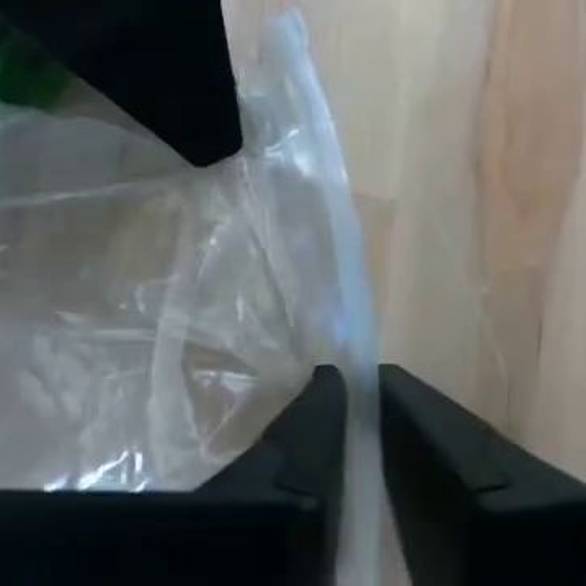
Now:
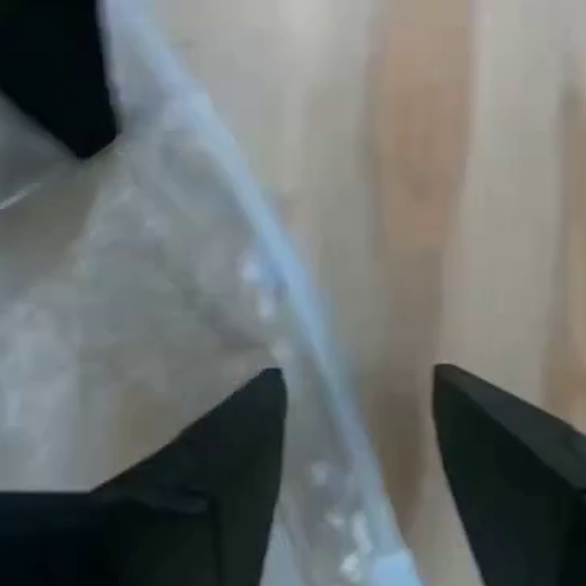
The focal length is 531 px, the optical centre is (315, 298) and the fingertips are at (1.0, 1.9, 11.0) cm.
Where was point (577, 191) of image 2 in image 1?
out of view
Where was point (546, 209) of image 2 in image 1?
out of view
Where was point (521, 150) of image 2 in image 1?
out of view
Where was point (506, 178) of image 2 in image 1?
out of view
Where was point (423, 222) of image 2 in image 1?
[528, 239]
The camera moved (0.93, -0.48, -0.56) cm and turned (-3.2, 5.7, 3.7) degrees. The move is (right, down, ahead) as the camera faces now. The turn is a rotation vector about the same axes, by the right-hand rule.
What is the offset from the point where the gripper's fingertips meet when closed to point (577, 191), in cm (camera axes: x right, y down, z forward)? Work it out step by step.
In image 1: out of view, so can't triangulate
Depth ≈ 14.8 cm
Right of the camera = (x - centre x) × depth / focal length = (577 - 315) × 14.8 / 531 = 7.3 cm
Down from the camera = (y - centre y) × depth / focal length = (191 - 298) × 14.8 / 531 = -3.0 cm
From the fingertips = (right, down, depth) - fingertips = (7.3, -3.0, 14.8) - (1.0, 1.9, 11.0) = (6.3, -4.9, 3.8) cm
Would closing now pinch that exact spot? no
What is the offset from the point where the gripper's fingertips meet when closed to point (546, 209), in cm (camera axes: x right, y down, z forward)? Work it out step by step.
In image 1: out of view, so can't triangulate
Depth ≈ 14.5 cm
Right of the camera = (x - centre x) × depth / focal length = (546 - 315) × 14.5 / 531 = 6.3 cm
Down from the camera = (y - centre y) × depth / focal length = (209 - 298) × 14.5 / 531 = -2.4 cm
From the fingertips = (right, down, depth) - fingertips = (6.3, -2.4, 14.5) - (1.0, 1.9, 11.0) = (5.3, -4.3, 3.5) cm
Would closing now pinch that exact spot? no
